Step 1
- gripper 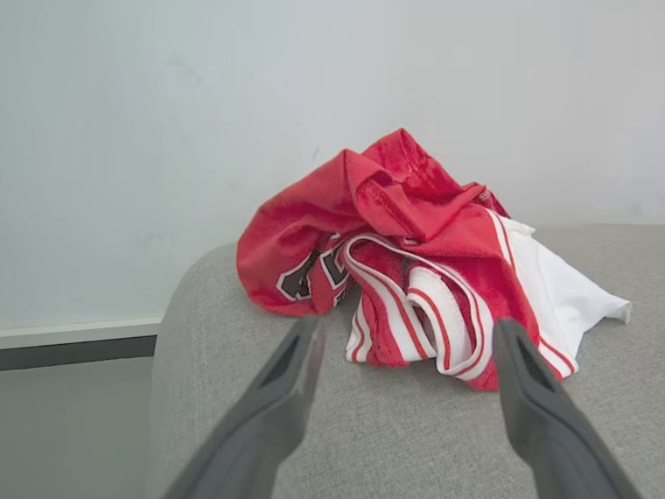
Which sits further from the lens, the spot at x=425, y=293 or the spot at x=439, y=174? the spot at x=439, y=174
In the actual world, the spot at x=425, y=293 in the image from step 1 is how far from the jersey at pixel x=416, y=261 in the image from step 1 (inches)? ~1.1 inches
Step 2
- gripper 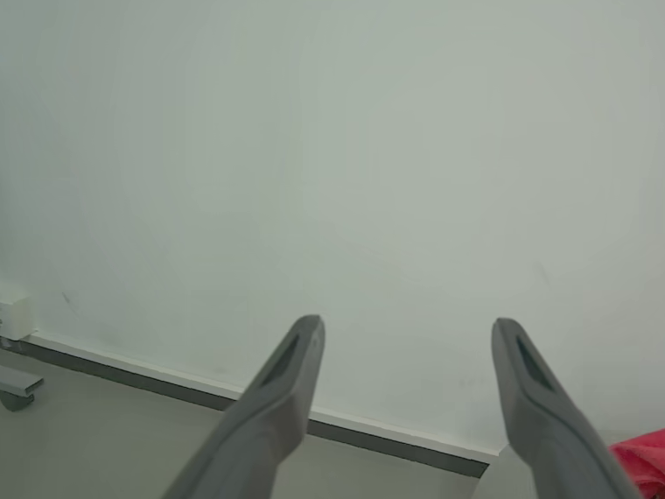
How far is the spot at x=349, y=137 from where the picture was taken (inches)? ~26.2 inches
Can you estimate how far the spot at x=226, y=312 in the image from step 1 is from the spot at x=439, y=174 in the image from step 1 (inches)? ~7.0 inches
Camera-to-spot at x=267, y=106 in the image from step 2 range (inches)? ~27.6 inches
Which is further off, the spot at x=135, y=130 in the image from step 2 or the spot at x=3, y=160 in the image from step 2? the spot at x=3, y=160 in the image from step 2
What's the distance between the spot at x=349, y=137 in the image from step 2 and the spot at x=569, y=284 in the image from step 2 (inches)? ~15.7 inches
